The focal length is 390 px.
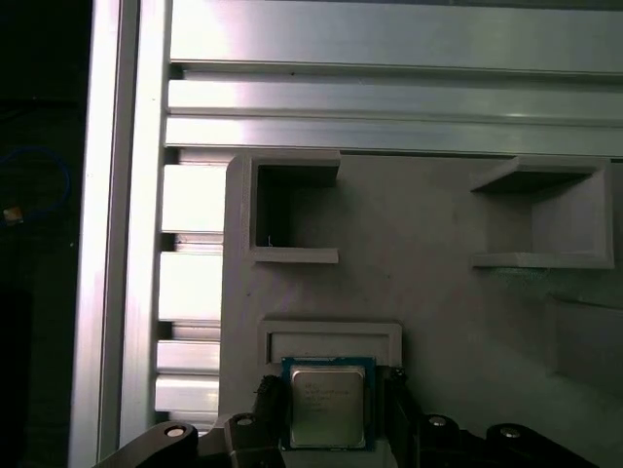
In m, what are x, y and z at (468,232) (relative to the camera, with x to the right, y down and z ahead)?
(0.070, -0.003, 0.169)

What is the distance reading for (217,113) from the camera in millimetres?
181

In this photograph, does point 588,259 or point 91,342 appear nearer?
point 588,259

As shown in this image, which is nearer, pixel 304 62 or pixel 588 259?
pixel 588 259

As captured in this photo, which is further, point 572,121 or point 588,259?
point 572,121

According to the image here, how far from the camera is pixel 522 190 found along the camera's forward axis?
163 millimetres

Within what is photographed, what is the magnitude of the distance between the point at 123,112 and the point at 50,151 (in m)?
1.086

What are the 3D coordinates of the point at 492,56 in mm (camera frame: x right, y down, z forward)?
(86, -87, 181)

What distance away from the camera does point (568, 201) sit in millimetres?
144

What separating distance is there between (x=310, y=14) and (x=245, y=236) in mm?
120

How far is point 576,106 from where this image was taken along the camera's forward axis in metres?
0.180

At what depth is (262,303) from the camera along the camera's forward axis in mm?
168

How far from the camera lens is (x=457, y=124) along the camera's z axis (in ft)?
0.589

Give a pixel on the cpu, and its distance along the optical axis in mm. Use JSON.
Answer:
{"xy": [328, 404], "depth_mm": 148}

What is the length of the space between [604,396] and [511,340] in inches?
1.84

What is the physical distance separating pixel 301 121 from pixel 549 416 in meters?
0.171

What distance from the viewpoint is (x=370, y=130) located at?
179 mm

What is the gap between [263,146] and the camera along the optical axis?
179 mm
